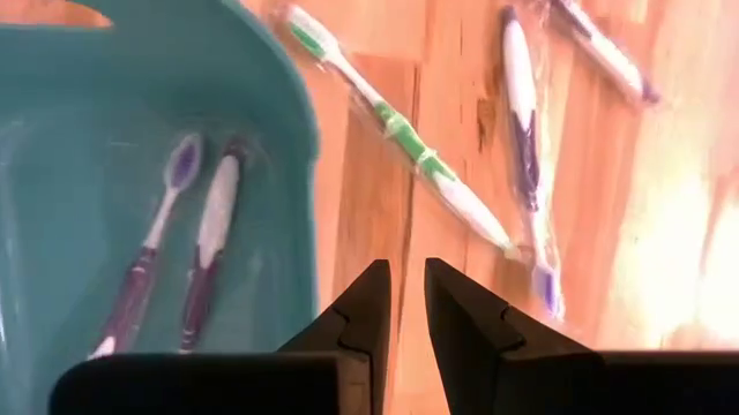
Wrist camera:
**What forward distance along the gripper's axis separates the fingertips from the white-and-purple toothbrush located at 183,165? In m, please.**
Approximately 0.099 m.

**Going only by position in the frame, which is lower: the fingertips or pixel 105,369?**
In the frame, pixel 105,369 appears lower than the fingertips.

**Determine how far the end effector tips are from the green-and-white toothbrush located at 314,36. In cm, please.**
Around 15.1 cm to the green-and-white toothbrush located at 314,36.

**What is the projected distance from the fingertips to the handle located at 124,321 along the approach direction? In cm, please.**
7.3 cm from the fingertips.

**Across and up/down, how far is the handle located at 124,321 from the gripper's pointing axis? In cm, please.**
In the end effector's frame, pointing the fingers straight at the handle located at 124,321 calls for a shift of 14.9 cm left and 7.4 cm down.

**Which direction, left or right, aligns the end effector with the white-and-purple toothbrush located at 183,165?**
Hmm, left.

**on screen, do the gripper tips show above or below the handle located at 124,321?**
The gripper tips appear above the handle located at 124,321 in the image.

